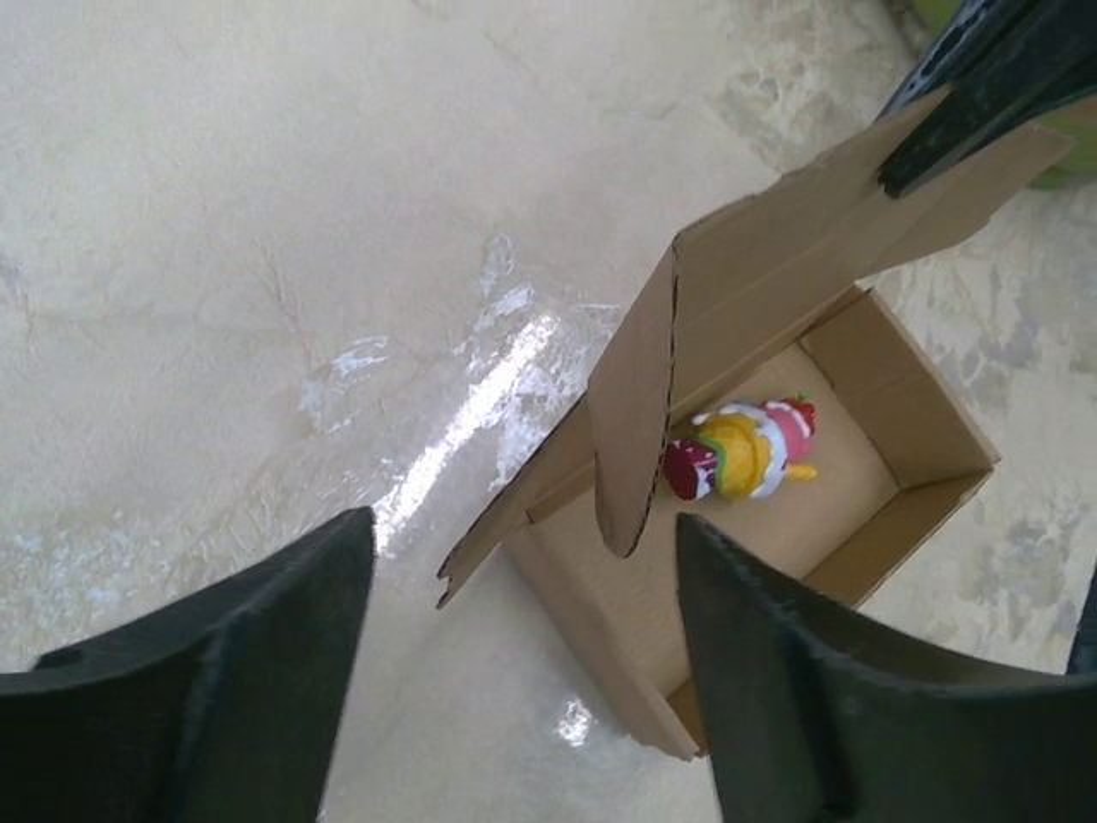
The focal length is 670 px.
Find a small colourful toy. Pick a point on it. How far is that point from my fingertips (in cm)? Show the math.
Where the fingertips would meet: pixel (522, 527), depth ≈ 14.8 cm
Small colourful toy: pixel (744, 446), depth ≈ 25.9 cm
Ahead = object depth - fingertip depth = 25.9 - 14.8 = 11.1 cm
Right of the fingertips ≈ 8.0 cm
Down from the fingertips ≈ -1.3 cm
Straight-line distance = √(ahead² + right² + down²) = √(11.1² + 8.0² + (-1.3)²) = 13.7 cm
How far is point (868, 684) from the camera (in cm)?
6.0
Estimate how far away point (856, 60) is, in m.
0.397
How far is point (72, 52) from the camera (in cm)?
28.2
